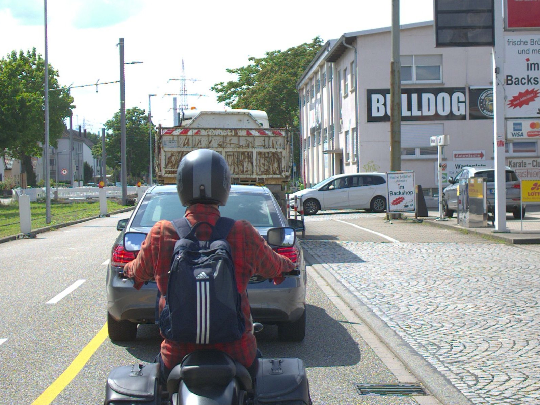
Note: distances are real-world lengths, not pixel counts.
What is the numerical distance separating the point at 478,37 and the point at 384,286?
1114 centimetres

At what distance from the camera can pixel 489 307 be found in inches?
512

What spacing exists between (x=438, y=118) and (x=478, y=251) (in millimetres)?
28456

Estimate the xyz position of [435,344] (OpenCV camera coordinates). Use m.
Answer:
(1.49, 1.27, 10.48)

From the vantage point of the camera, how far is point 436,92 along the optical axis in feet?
163

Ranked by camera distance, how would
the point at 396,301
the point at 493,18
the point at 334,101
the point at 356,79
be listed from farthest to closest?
the point at 334,101
the point at 356,79
the point at 493,18
the point at 396,301

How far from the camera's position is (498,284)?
15.5 metres

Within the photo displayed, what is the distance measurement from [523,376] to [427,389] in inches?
29.7

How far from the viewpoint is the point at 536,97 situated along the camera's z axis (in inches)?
1011

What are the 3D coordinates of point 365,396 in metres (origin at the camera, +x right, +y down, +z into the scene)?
(0.68, 1.39, 8.36)

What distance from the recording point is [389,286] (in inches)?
623

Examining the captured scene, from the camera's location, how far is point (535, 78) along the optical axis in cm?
2564

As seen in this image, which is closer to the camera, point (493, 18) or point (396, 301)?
point (396, 301)

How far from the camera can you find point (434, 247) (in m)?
22.8

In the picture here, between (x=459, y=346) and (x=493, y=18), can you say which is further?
(x=493, y=18)

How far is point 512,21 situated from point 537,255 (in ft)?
23.6

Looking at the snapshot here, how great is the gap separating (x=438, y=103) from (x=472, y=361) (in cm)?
4095

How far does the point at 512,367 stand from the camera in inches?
367

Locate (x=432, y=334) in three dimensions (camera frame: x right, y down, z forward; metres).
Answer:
(1.56, 1.27, 11.16)

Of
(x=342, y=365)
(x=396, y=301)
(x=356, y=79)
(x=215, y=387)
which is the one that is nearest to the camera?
(x=215, y=387)

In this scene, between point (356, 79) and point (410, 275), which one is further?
point (356, 79)

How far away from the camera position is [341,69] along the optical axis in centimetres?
6385

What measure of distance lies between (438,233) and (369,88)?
22891 mm
